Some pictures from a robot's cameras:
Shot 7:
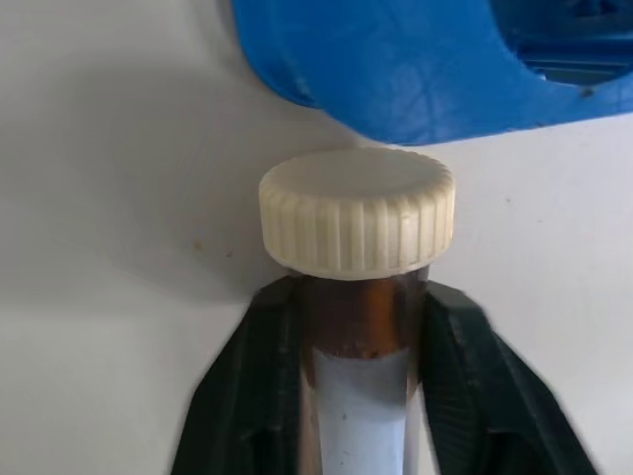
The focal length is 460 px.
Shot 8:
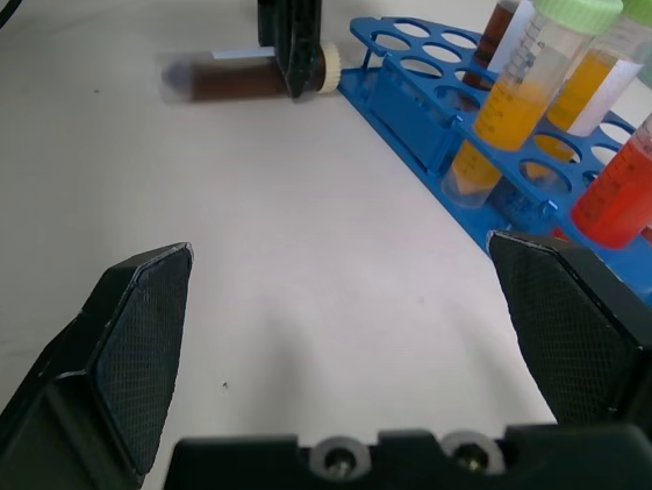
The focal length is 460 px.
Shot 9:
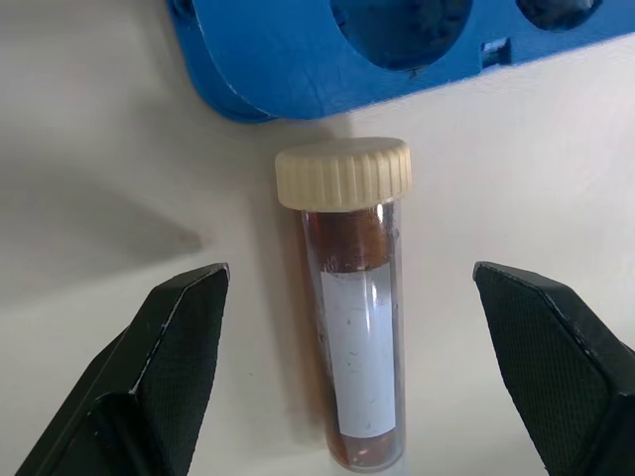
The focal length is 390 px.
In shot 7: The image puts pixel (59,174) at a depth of 90 mm.
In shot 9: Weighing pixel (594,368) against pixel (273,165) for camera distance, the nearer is pixel (594,368).
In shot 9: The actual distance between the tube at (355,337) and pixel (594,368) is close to 64 mm.
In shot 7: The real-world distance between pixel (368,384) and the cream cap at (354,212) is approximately 35 mm.
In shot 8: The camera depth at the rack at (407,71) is 280 mm.
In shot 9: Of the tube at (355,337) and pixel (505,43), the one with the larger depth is the tube at (355,337).
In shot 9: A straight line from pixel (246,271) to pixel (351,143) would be 52 mm long.
